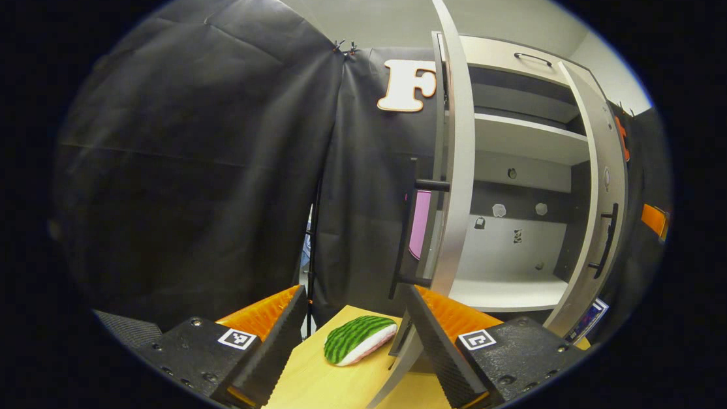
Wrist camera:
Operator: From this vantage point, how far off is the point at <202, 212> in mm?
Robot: 343 millimeters
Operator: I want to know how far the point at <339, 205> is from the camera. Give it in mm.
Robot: 736 millimeters
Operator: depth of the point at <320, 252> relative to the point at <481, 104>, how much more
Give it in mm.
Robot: 216 millimeters
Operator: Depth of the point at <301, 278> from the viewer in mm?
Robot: 740 millimeters
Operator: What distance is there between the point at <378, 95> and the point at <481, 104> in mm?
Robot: 407 millimeters
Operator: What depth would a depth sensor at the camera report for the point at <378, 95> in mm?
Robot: 731 millimeters
